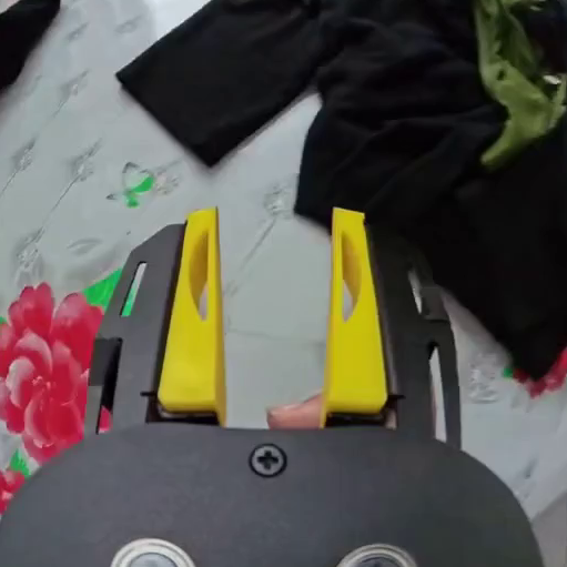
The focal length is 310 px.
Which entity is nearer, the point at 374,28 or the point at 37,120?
the point at 374,28

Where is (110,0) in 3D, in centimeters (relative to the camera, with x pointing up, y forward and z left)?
(50.2, 34.6, 31.4)

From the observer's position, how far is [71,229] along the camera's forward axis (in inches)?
11.88

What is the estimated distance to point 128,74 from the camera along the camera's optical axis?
0.307 meters

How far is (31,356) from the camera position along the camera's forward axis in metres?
0.287

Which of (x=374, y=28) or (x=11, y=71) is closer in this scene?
(x=374, y=28)

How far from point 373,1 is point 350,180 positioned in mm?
210

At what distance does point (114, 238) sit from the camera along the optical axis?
29.7 cm

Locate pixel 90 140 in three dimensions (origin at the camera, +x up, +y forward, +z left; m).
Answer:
(0.173, 0.314, 0.246)

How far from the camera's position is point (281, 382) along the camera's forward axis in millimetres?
271

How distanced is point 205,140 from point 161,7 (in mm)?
298

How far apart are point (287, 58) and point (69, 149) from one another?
1.001 ft

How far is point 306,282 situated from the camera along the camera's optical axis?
0.280 meters

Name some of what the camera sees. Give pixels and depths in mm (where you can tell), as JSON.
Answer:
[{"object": "flowered white bed", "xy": [89, 120], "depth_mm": 318}, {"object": "black hoodie", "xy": [400, 120]}]

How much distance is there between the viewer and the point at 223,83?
0.971ft

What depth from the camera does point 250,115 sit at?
0.293 m

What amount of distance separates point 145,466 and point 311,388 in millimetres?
232
